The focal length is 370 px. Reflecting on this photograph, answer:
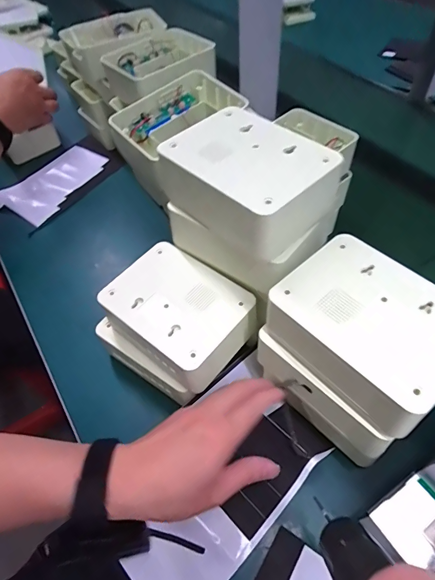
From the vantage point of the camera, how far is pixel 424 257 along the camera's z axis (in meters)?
0.526

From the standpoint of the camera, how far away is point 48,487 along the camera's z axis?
0.272 meters

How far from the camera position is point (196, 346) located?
34.1 cm

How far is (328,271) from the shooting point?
0.309 m

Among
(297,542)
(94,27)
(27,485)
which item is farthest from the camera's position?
(94,27)

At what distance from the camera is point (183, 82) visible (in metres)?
0.472

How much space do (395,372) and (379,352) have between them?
1.7cm

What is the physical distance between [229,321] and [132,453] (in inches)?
5.52

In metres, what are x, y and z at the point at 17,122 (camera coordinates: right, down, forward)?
(-0.336, -0.282, 0.623)

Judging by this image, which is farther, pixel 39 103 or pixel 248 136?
pixel 39 103

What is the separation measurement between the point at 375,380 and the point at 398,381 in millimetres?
15

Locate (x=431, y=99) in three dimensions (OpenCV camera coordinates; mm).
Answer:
(433, -386, 752)

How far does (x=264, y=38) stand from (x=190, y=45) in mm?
165

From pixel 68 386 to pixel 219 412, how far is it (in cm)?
55.7

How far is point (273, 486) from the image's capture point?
0.364 meters

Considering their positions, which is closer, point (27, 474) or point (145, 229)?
point (27, 474)

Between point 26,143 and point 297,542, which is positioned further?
point 26,143

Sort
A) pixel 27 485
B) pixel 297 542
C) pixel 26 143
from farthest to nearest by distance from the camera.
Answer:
pixel 26 143 > pixel 297 542 > pixel 27 485

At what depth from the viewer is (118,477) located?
278 mm

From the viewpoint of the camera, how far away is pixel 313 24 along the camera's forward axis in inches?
40.30

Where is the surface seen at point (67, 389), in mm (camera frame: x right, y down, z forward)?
(-313, 209, 776)

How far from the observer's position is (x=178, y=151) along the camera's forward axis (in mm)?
334

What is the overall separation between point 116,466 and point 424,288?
0.279 m
